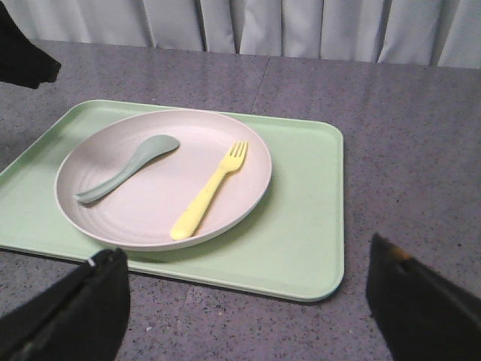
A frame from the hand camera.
### What left-right shift would put the TCP in line with the tray @ <284, 252>?
right by 38 mm

### So how far away from us is the tray @ <284, 252> in this picture?
approximately 339 mm

